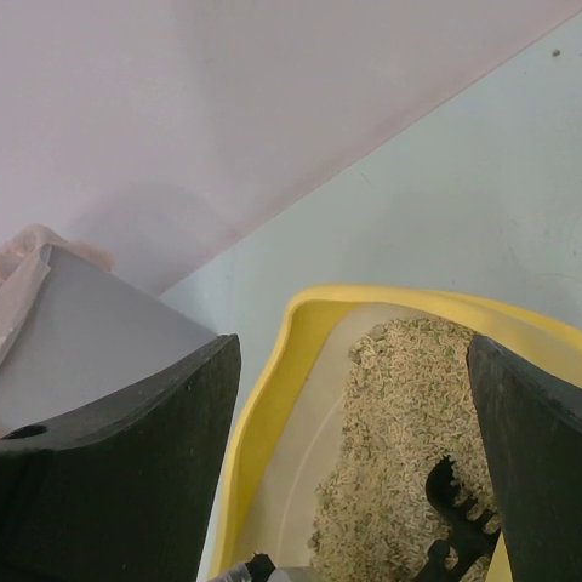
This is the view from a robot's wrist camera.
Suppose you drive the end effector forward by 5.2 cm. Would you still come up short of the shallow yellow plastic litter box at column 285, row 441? Yep
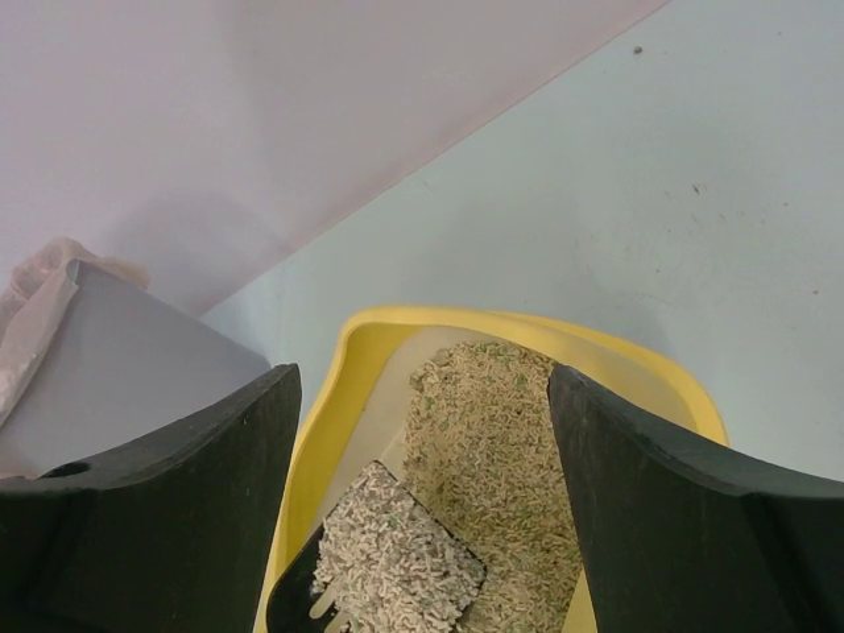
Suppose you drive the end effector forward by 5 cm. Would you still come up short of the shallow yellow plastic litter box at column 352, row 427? Yep
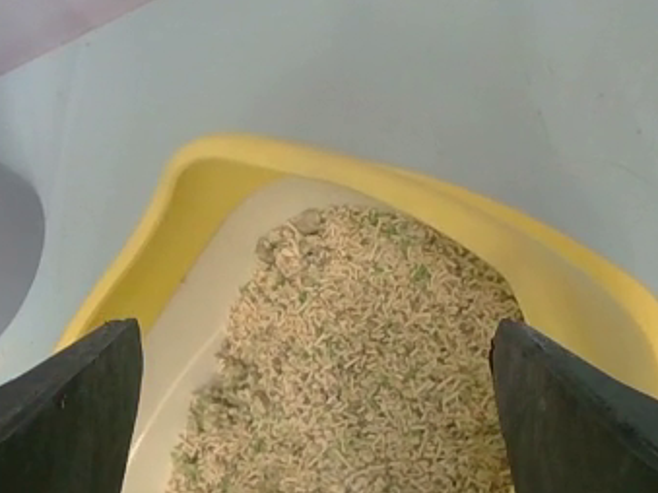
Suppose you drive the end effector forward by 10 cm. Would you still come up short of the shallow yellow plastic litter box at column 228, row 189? Yep
